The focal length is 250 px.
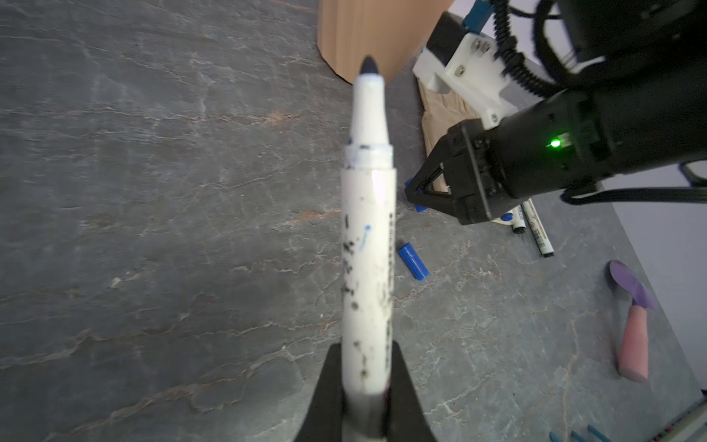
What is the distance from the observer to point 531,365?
270mm

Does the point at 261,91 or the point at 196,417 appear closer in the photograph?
the point at 196,417

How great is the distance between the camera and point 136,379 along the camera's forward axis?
14.2 centimetres

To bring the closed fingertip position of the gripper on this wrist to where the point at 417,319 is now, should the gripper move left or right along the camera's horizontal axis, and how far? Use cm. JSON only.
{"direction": "right", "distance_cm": 5.5}

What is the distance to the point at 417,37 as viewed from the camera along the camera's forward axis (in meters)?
0.248

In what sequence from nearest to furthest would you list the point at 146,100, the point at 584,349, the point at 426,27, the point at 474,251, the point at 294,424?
the point at 294,424 → the point at 146,100 → the point at 426,27 → the point at 474,251 → the point at 584,349

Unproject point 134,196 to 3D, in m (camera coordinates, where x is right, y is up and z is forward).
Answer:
(-0.156, 0.014, 0.173)

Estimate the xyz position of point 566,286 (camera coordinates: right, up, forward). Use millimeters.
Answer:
(292, -90, 349)

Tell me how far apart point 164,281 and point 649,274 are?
2.460 ft

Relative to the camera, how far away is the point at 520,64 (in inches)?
6.43

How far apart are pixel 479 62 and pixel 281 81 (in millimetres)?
191

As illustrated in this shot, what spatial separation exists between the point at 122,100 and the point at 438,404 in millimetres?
342

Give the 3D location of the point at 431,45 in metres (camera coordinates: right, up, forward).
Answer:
(0.058, 0.128, 0.199)

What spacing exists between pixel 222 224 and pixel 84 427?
120 millimetres

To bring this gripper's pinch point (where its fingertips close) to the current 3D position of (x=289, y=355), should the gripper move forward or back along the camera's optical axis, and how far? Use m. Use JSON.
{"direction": "forward", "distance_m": 0.084}

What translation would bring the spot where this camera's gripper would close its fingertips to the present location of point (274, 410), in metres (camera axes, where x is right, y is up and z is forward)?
(-0.054, -0.068, 0.069)

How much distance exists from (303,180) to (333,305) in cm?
10.9

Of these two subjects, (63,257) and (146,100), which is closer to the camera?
(63,257)

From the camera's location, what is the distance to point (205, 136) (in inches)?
8.24

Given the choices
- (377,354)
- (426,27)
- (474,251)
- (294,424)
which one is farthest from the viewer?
(474,251)

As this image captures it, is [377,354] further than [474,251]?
No

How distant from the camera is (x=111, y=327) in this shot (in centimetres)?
14.6

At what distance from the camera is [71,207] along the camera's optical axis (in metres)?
0.157

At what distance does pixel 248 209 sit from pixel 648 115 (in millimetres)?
244

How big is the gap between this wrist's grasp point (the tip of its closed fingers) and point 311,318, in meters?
0.107

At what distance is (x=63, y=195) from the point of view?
0.157 m

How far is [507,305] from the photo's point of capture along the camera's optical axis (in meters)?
0.286
